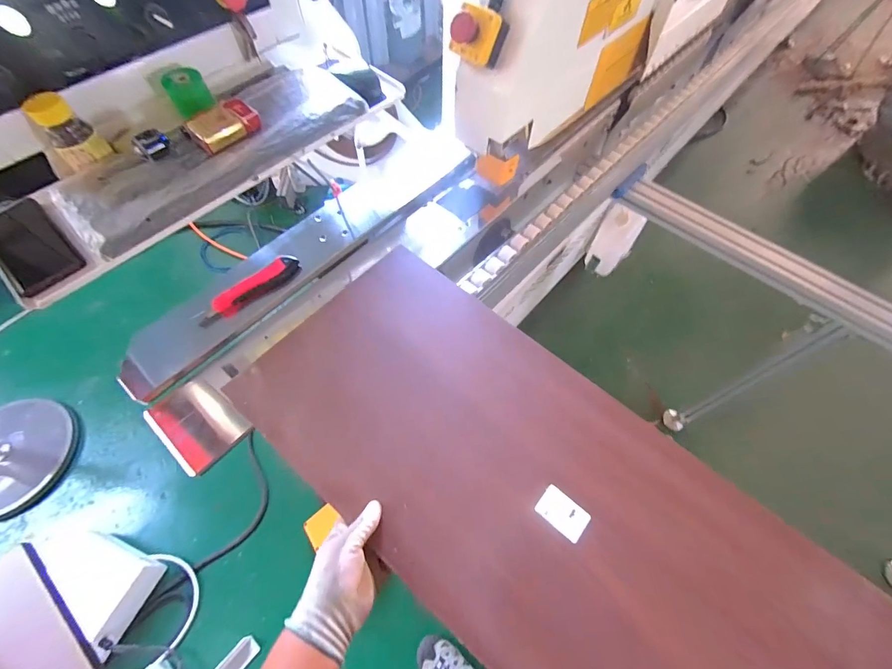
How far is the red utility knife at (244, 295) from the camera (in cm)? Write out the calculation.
Edges: (199, 323), (299, 261)
Physical span parallel to the image plane: about 19.4 cm
Span in pixels = sqrt((299 - 199)^2 + (323 - 261)^2) = 118 px
Focal length: about 400 px
Depth = focal length * physical span / span in pixels = 400 * 19.4 / 118 = 65.8 cm
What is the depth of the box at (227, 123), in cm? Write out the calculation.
Edges: (196, 141), (255, 110)
Physical span parallel to the image plane: about 10.2 cm
Span in pixels = sqrt((255 - 196)^2 + (141 - 110)^2) = 67 px
Depth = focal length * physical span / span in pixels = 400 * 10.2 / 67 = 60.9 cm
